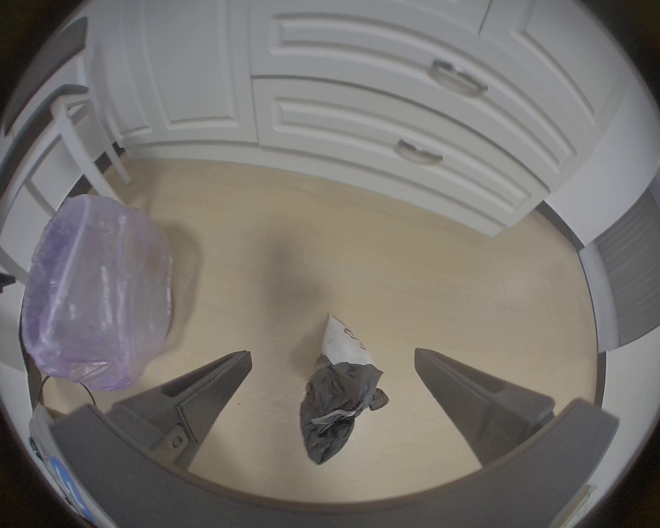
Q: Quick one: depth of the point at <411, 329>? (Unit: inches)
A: 12.9 in
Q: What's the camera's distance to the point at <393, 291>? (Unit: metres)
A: 0.358 m
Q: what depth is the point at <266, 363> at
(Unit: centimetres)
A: 27.1 cm
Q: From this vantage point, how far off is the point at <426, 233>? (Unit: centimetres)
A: 44.4 cm
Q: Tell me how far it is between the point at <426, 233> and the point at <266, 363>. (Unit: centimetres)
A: 48.2 cm
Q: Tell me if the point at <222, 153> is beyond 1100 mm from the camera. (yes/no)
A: no
